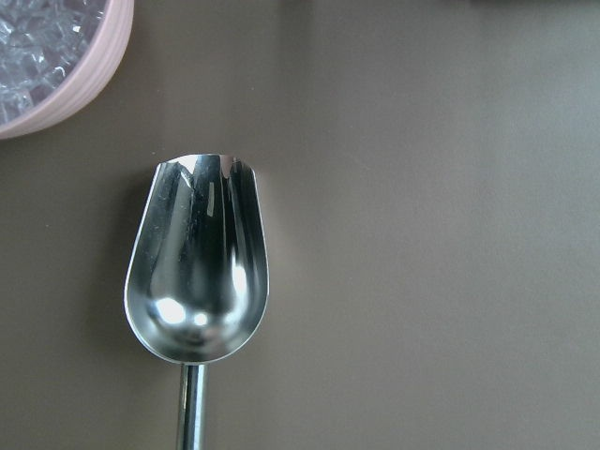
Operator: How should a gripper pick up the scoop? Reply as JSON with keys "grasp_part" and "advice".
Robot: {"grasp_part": "handle", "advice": "Close firmly around the thin handle and keep the scoop level, as smooth metal can slip."}
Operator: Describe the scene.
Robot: A shiny metal scoop lies on a plain grey-brown surface with its handle running off the bottom edge. At the top left, part of a round container holds clear, ice-like pieces. The right side of the surface is mostly empty.
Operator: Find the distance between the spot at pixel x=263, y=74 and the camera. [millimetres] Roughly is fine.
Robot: 325 mm
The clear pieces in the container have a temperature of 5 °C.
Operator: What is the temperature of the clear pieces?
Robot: The clear pieces are at 5 °C.
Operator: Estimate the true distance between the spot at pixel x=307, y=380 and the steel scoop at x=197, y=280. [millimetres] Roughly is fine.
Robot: 114 mm
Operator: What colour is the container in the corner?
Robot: Pale pink
